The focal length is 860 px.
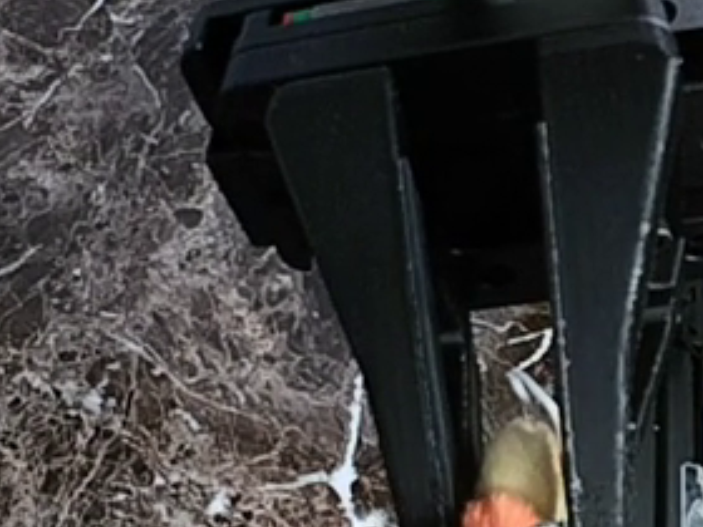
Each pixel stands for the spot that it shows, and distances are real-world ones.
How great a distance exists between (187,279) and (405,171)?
1.243ft

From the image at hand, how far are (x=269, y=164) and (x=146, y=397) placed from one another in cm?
31.1

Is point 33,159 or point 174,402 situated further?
point 33,159

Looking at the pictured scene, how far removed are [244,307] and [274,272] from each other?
0.106ft

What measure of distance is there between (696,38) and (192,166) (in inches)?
16.71

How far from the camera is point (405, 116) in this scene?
0.438 ft

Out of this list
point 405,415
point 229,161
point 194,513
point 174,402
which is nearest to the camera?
point 405,415

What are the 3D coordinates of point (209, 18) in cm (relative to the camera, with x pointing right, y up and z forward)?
(-2.6, 4.3, 14.9)

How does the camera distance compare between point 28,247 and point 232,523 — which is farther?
point 28,247

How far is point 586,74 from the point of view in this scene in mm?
112

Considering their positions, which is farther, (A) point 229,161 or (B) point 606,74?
(A) point 229,161

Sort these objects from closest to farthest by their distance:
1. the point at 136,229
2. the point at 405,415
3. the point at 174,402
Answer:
1. the point at 405,415
2. the point at 174,402
3. the point at 136,229

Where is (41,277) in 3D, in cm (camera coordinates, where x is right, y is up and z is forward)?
(-17.0, -1.0, 45.5)

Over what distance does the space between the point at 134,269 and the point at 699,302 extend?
38.7 centimetres

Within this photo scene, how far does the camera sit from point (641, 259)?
0.343 ft

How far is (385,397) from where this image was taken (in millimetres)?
109

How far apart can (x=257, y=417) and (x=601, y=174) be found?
36.2 cm

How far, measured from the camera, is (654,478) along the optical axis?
491mm

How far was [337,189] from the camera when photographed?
119mm

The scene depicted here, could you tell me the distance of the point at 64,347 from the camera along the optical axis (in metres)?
0.436

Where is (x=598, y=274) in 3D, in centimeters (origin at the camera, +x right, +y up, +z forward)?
(3.1, -0.2, 10.4)

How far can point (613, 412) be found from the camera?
9.8cm

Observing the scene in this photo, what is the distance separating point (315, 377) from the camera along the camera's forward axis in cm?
47.2
